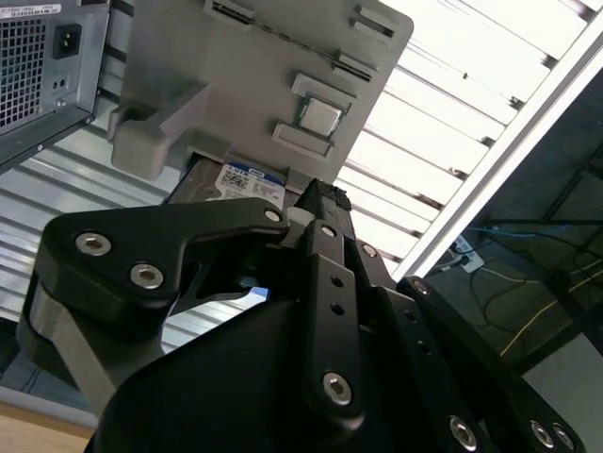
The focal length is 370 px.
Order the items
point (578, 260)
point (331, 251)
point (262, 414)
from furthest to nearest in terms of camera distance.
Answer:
point (578, 260) > point (331, 251) > point (262, 414)

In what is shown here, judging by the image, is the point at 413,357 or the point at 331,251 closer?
the point at 413,357

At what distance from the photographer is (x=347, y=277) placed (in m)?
0.10

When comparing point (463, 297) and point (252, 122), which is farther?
point (463, 297)

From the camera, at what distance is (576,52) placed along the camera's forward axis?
31.3 centimetres

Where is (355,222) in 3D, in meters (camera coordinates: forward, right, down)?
(0.412, 0.061, -0.002)

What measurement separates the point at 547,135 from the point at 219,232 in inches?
53.96

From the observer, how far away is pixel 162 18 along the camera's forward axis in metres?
0.31

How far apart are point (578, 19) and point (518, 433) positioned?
355mm

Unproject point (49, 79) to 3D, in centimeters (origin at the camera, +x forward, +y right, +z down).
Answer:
(29.0, -19.7, -11.3)

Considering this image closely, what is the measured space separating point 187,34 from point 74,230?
0.956ft

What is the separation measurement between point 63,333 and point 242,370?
37mm

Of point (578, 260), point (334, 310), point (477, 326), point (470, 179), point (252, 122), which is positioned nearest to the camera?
point (334, 310)

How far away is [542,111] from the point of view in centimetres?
34.0

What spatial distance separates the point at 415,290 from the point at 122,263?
8.7cm

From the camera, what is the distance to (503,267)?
143.2 centimetres

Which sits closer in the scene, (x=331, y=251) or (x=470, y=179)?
(x=331, y=251)

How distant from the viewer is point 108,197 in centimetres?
40.9

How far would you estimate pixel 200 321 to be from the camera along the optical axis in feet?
1.66

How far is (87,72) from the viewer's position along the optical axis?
0.33 m

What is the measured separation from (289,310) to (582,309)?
147.9cm

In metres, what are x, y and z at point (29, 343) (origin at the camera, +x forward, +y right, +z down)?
(0.085, -0.062, 0.028)

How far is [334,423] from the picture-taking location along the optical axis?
0.06 m
